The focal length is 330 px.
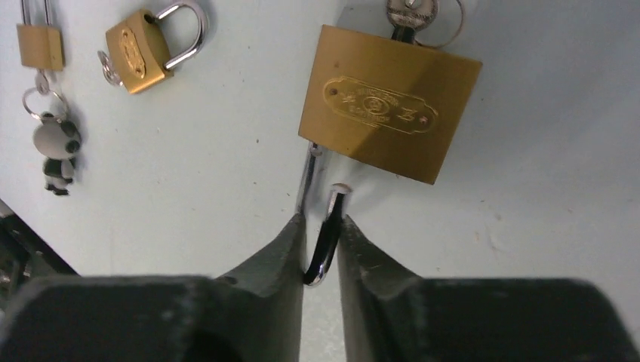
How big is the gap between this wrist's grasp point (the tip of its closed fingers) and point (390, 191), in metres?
0.036

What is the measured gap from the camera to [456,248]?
0.500ft

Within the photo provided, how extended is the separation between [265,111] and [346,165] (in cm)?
5.1

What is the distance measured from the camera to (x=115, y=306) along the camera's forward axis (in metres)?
0.033

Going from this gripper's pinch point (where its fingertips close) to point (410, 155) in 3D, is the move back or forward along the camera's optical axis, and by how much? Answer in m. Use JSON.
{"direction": "back", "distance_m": 0.027}

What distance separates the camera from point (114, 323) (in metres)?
0.032

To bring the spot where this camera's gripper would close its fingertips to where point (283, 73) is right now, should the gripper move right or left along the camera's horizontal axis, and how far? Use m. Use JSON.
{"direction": "left", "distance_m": 0.019}

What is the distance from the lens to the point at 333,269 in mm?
181

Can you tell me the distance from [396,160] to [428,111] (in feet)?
0.070

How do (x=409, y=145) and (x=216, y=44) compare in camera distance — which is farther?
(x=216, y=44)

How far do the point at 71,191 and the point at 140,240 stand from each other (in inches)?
2.88

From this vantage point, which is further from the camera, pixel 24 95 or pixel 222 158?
pixel 24 95

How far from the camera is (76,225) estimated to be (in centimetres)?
25.8

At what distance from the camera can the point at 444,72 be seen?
0.111 m

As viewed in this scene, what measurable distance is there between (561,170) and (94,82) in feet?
0.864

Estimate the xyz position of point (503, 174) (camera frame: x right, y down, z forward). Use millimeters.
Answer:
(77, -3, 137)

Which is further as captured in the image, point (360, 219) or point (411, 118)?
point (360, 219)

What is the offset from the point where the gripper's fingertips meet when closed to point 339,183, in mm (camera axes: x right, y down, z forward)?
(9, -16, 15)

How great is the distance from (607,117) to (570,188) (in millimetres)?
29

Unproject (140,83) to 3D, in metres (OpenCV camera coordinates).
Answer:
(-0.103, -0.056, 0.181)

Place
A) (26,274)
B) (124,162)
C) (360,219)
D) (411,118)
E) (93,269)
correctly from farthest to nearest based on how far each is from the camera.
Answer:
(26,274)
(93,269)
(124,162)
(360,219)
(411,118)

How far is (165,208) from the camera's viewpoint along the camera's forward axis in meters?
0.216

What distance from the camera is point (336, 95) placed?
0.128 meters

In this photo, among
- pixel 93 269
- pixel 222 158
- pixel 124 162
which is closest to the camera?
pixel 222 158

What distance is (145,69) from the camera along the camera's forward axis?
0.579ft

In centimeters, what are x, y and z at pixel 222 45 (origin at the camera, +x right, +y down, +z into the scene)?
(-5.2, -7.1, 16.8)
